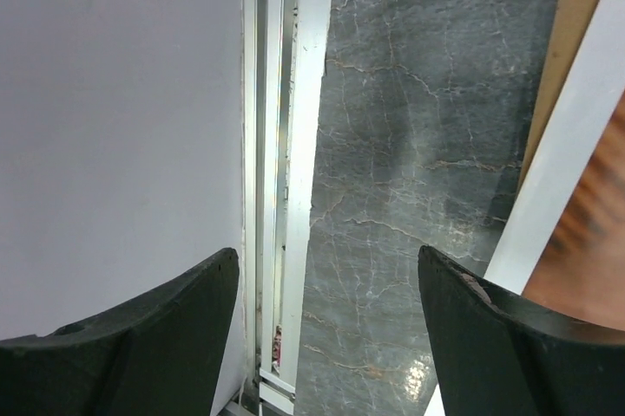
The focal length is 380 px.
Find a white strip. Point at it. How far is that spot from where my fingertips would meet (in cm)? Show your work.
Where the fingertips would meet: pixel (326, 256), depth ≈ 14.9 cm
White strip: pixel (623, 23), depth ≈ 10.9 cm
Forward = object depth − fingertip depth = 10.9 − 14.9 = -4.0 cm
Right of the fingertips ≈ 8.8 cm
Down from the fingertips ≈ -7.3 cm
Distance = √(forward² + right² + down²) = √((-4.0)² + 8.8² + (-7.3)²) = 12.1 cm
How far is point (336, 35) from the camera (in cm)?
15.7
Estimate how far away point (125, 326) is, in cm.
7.5
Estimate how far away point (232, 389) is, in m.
0.350
